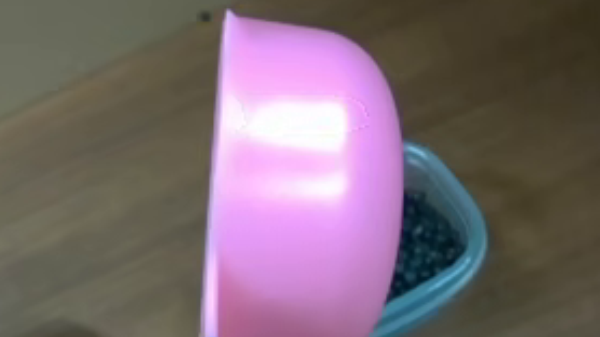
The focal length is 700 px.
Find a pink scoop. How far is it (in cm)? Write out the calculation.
Pixel: (305, 212)
Opposite edges: (210, 193), (399, 207)
Size in the image = sqrt((399 - 210)^2 + (207 - 193)^2) = 190 px
True size ≈ 3.1 cm
Depth = focal length * true size / size in the image = 700 * 3.1 / 190 = 11.4 cm
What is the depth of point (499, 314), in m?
0.453
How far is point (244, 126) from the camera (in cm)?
10.9
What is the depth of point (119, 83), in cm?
68.9
